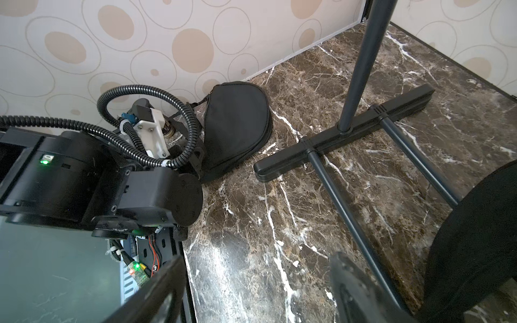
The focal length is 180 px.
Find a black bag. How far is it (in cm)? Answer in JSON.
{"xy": [237, 116], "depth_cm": 44.6}
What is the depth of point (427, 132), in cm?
36.0
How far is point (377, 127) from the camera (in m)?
0.370
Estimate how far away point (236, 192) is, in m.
0.383
